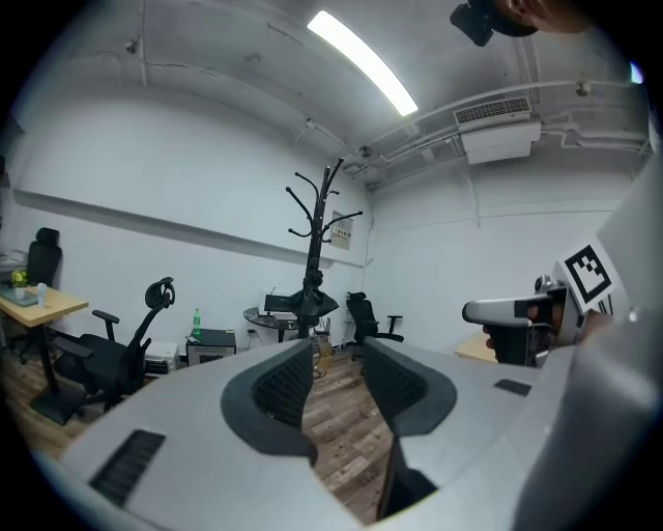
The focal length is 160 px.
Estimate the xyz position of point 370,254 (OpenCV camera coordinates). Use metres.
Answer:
(0.636, -0.174, 2.755)

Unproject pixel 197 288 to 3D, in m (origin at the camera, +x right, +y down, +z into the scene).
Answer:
(-1.413, 0.252, 1.303)

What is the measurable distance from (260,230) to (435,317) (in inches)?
94.75

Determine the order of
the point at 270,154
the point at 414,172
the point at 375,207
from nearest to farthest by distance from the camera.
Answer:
1. the point at 270,154
2. the point at 414,172
3. the point at 375,207

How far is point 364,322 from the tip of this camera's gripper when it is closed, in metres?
1.864

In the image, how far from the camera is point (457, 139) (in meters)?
1.424

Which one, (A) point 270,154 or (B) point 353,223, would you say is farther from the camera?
(B) point 353,223

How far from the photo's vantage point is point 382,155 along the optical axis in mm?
1984

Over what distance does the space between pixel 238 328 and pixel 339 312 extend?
146.3 cm

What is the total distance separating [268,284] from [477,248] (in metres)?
2.609

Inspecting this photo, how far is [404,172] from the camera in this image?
236.9cm

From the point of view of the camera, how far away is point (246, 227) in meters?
1.539

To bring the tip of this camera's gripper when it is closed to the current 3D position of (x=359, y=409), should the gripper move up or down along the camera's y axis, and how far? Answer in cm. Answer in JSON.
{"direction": "down", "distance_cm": 125.6}

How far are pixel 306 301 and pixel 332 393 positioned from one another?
1.372 metres

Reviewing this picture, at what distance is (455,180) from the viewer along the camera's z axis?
70.25 inches

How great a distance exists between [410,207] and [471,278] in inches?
54.71

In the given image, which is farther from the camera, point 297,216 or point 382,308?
point 382,308

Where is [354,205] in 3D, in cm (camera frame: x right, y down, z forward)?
(35.1, -102.6, 264.0)

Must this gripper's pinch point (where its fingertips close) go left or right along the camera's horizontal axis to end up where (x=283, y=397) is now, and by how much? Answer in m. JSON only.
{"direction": "left", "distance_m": 0.034}

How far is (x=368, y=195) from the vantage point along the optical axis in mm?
2882

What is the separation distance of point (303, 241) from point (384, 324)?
5.763 feet

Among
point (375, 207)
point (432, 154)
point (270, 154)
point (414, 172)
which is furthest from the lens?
point (375, 207)

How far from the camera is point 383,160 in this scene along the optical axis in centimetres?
207.1

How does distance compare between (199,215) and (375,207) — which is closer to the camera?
(199,215)

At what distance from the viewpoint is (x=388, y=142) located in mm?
1920

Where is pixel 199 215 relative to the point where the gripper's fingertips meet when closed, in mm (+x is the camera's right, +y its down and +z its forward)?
(-1340, -538, 1117)

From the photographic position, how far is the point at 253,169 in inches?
60.53
